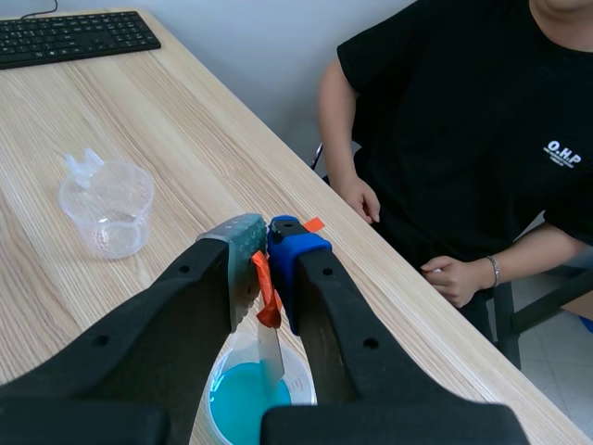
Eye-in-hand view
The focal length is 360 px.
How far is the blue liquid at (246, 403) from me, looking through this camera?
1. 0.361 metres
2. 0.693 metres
1
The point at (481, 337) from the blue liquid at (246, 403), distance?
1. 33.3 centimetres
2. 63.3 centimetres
1
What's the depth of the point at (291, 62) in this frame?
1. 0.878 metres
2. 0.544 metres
1
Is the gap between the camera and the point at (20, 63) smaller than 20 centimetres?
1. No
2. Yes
1
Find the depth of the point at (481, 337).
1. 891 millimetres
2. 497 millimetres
2
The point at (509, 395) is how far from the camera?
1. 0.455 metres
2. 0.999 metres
1
